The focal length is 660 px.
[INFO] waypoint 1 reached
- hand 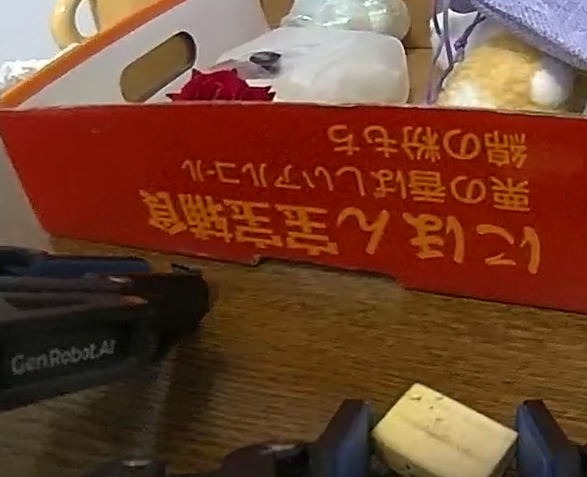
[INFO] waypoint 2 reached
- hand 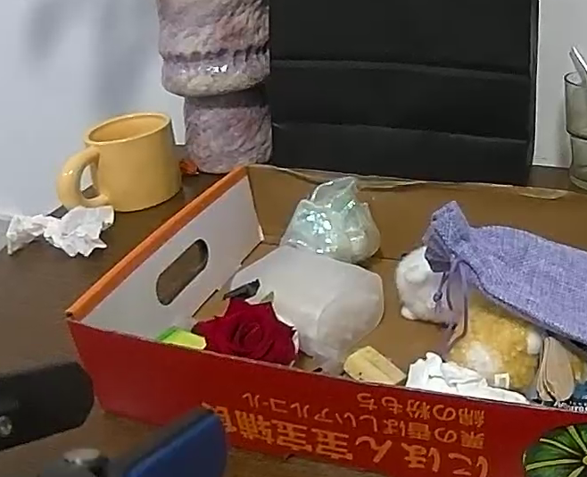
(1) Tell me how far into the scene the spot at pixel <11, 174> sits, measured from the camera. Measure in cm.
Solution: 108.6 cm
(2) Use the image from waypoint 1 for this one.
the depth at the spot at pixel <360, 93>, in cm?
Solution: 30.8 cm
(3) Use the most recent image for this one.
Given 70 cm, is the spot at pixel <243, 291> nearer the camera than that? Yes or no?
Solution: Yes
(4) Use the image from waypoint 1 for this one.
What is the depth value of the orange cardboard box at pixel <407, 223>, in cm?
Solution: 20.3 cm
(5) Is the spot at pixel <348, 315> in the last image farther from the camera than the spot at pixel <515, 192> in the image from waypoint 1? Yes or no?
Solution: Yes
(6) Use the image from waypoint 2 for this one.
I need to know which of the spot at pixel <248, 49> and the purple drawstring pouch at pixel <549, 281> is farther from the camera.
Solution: The spot at pixel <248, 49>
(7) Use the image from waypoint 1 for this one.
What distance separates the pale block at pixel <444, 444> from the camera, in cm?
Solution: 14.1 cm
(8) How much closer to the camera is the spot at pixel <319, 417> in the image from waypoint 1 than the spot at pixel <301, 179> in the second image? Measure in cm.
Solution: 34.1 cm
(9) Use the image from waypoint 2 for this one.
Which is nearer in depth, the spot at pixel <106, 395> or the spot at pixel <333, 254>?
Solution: The spot at pixel <106, 395>
